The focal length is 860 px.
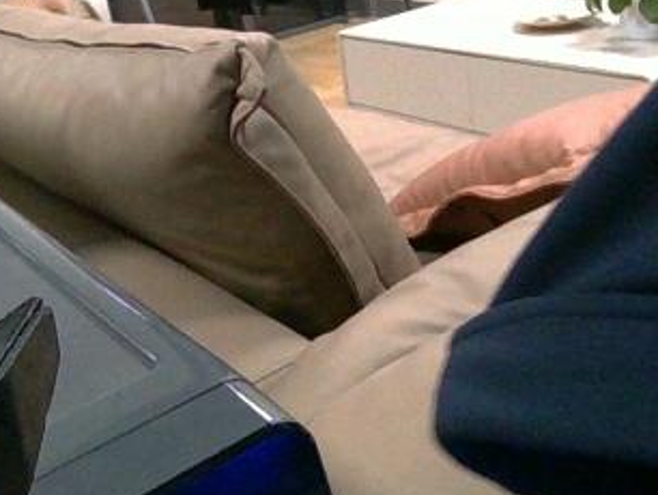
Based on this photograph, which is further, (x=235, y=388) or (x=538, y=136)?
(x=538, y=136)

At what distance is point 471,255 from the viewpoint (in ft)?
2.126

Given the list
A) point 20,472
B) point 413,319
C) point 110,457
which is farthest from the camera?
point 413,319

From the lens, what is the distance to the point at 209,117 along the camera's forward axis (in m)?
0.597

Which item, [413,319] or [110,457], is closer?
[110,457]

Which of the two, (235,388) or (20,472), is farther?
(235,388)

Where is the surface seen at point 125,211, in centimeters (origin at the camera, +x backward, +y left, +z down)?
(-70.6, 16.8, -3.0)

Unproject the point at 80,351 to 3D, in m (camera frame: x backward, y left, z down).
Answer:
(-0.329, 0.094, 0.039)

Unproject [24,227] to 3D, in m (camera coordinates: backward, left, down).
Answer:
(-0.444, 0.158, -0.011)

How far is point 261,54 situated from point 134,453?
1.225ft

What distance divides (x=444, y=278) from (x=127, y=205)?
0.261 metres

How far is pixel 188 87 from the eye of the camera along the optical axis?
0.603 m

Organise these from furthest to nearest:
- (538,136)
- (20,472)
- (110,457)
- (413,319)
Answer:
1. (538,136)
2. (413,319)
3. (110,457)
4. (20,472)

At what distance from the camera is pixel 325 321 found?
69.4 centimetres

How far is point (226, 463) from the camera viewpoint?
0.859 feet

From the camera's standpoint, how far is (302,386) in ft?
1.655

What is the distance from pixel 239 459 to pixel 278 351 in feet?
1.126

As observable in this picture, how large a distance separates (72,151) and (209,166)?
162mm

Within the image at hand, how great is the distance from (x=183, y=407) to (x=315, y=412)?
0.188 meters

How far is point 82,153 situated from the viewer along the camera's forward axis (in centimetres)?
70.3

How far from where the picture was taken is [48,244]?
1.376 feet

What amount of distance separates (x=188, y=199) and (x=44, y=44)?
27.7 centimetres

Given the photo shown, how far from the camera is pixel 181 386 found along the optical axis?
11.72 inches
